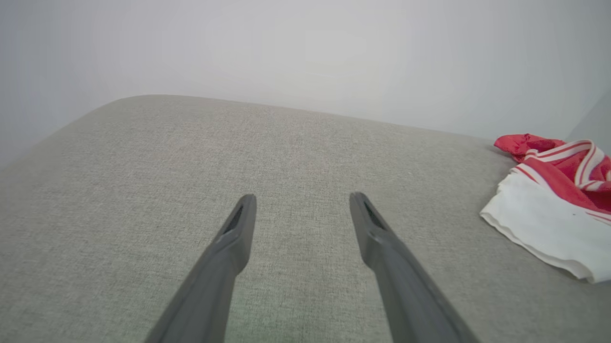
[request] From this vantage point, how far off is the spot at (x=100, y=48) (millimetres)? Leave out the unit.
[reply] 455
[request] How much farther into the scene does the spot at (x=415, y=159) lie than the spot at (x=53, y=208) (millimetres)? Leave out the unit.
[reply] 106
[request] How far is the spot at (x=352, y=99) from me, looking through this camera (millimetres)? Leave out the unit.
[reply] 507
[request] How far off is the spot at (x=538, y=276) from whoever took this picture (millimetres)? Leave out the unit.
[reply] 175
